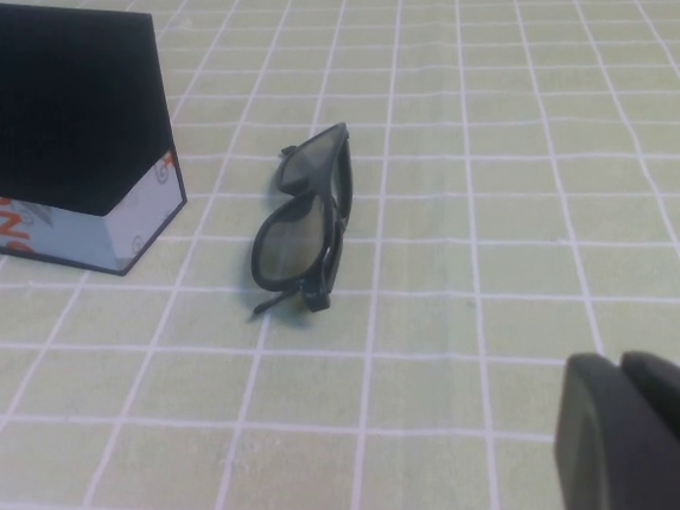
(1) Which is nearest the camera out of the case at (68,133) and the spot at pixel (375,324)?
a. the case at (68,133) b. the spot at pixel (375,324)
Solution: b
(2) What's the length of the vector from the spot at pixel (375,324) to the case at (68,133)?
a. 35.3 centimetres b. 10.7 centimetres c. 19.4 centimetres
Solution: c
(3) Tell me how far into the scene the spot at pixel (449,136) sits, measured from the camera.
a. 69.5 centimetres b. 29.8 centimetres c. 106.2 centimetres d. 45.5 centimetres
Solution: d
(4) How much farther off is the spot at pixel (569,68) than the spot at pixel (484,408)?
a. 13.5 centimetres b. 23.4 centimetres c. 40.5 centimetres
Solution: b
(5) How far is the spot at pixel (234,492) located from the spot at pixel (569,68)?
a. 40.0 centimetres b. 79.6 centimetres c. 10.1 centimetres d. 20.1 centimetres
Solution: a
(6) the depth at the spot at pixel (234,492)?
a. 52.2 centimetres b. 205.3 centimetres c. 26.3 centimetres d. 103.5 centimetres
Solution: c
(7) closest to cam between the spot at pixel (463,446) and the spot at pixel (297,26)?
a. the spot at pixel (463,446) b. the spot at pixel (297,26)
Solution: a
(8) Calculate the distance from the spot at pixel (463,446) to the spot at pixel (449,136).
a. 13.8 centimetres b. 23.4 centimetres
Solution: b
